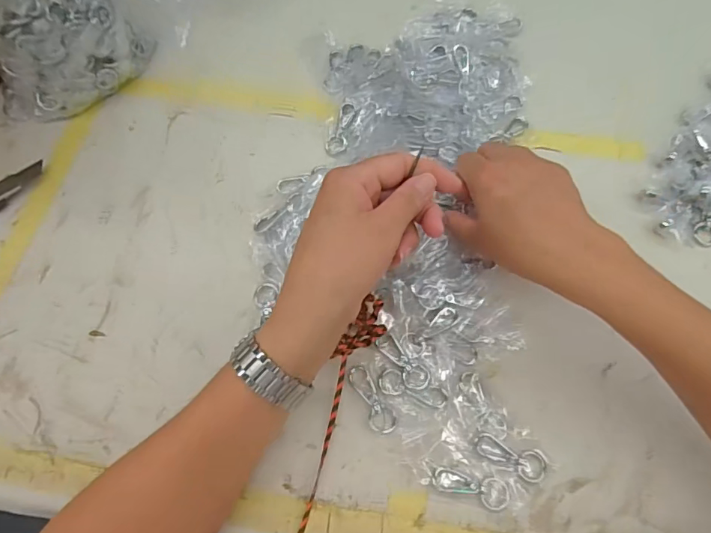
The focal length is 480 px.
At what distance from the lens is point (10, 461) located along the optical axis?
37.1cm

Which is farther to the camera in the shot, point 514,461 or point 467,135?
point 467,135

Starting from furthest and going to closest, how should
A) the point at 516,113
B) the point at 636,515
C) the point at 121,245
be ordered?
the point at 516,113
the point at 121,245
the point at 636,515

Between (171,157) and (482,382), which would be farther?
(171,157)

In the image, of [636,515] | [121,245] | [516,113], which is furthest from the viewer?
[516,113]

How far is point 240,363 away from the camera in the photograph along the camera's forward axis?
11.72 inches

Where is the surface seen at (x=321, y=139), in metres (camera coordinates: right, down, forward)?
(-0.034, -0.132, 0.497)

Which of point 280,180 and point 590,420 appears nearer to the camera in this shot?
point 590,420

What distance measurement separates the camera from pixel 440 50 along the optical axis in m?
0.497

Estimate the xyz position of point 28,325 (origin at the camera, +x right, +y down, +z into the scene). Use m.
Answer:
(-0.278, 0.050, 0.422)

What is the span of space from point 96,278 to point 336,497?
0.283 metres

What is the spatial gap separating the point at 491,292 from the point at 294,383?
0.197m

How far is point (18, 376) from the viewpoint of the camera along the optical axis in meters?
0.402

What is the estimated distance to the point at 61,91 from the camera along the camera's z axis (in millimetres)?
488

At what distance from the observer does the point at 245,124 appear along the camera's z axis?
513 mm

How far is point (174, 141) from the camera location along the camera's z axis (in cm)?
50.6

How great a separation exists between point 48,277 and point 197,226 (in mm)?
135

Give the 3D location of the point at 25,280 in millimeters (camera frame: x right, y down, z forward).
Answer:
(-292, 12, 438)

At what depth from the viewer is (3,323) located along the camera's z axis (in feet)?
1.389

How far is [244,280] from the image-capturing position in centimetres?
43.6

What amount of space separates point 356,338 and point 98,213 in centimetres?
28.2

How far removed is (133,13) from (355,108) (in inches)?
10.36

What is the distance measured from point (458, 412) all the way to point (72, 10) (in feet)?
1.589
